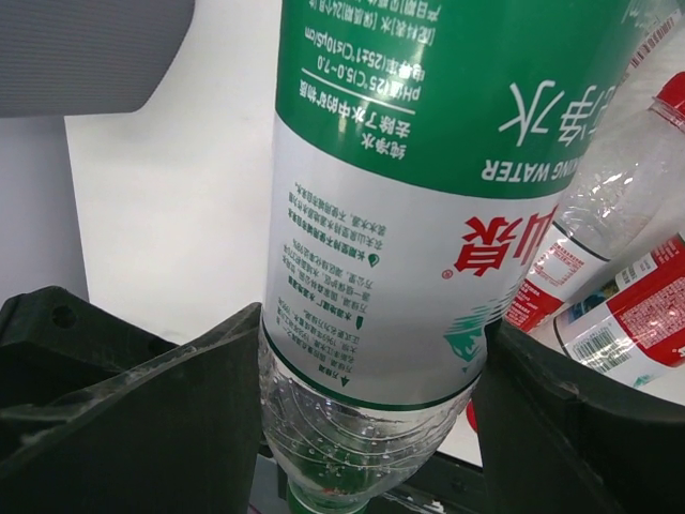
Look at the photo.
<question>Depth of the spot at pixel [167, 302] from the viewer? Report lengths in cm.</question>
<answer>It's 58.2 centimeters away.</answer>
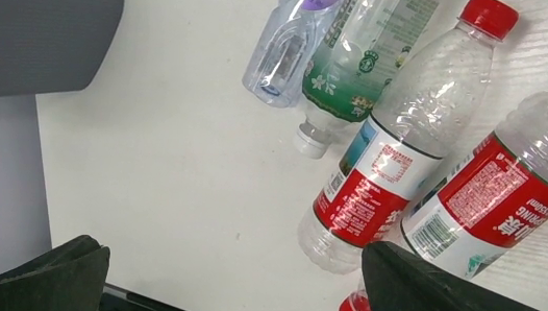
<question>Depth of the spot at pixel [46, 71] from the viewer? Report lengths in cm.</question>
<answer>It's 53.6 centimeters away.</answer>
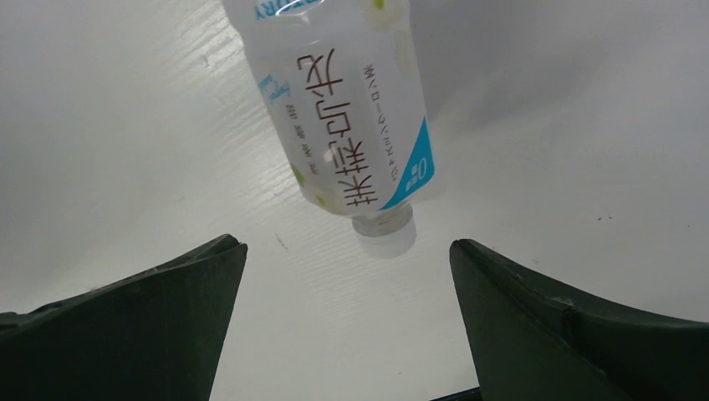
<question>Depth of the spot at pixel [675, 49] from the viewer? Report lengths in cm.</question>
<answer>It's 16.9 centimeters away.</answer>
